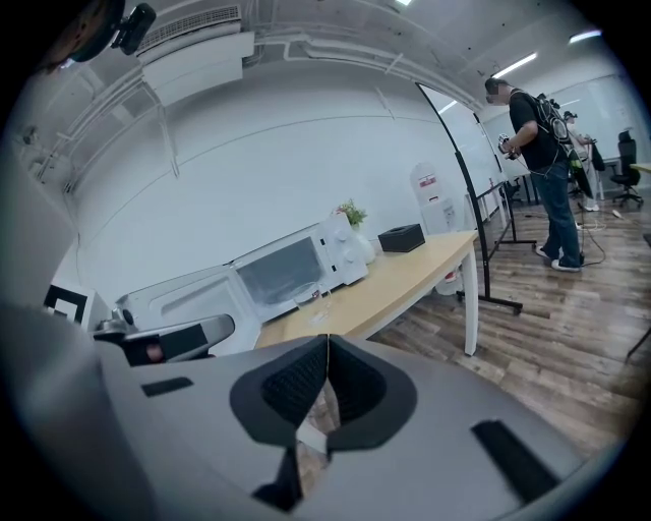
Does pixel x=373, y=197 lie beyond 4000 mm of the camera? No.
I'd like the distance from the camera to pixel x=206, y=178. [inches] 41.6 in.
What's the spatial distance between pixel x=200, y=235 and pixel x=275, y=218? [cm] 66.5 cm.
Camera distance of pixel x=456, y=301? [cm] 112.6 cm.
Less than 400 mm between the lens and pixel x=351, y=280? No.
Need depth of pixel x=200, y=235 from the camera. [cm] 107.1 cm.
